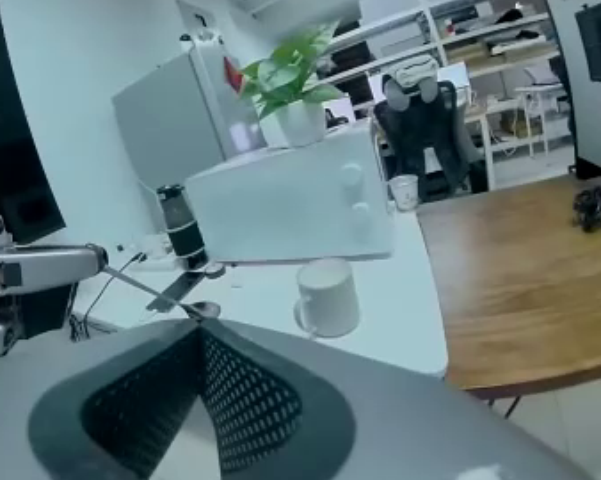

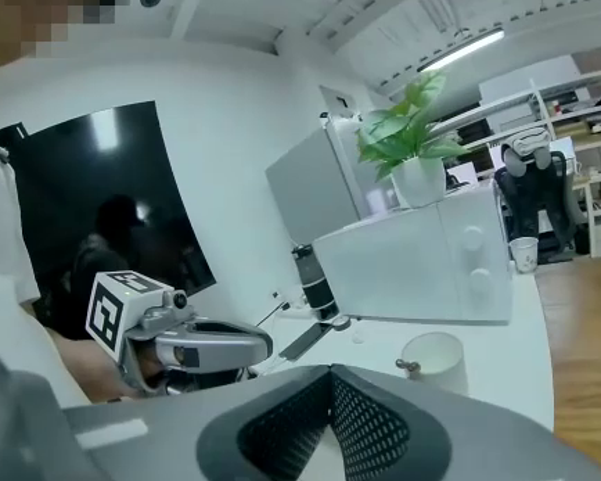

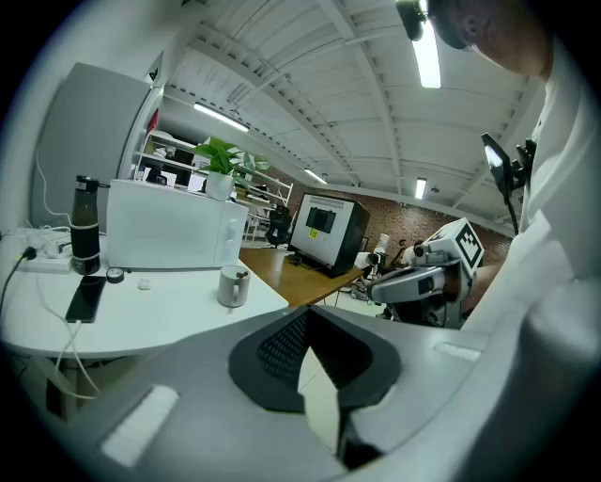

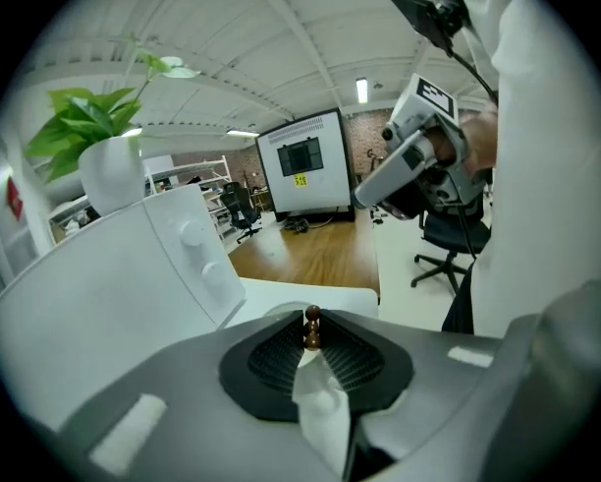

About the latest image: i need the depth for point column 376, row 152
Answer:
345.9 cm.
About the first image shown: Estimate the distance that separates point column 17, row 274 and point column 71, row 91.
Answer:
121.4 cm.
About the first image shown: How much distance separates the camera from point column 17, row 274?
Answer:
13.0 cm.
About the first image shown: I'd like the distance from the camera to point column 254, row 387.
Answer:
8.5 cm.
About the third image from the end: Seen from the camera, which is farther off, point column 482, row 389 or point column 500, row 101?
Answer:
Point column 500, row 101.
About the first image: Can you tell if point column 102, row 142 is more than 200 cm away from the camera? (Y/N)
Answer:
N.
